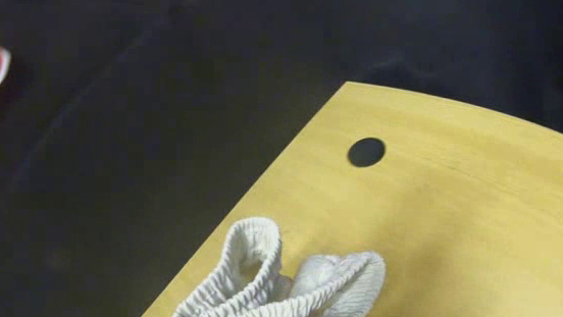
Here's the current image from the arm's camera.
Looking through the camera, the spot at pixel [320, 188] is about 16 inches away.
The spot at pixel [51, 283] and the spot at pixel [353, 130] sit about 20 inches from each other.
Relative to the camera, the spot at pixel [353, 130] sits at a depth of 18 inches.
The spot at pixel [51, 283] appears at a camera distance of 13 inches.
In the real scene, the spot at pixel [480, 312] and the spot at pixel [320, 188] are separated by 10 inches, point to point.
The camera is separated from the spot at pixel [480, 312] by 8 inches.
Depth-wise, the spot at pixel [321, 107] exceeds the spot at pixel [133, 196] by 6 inches.
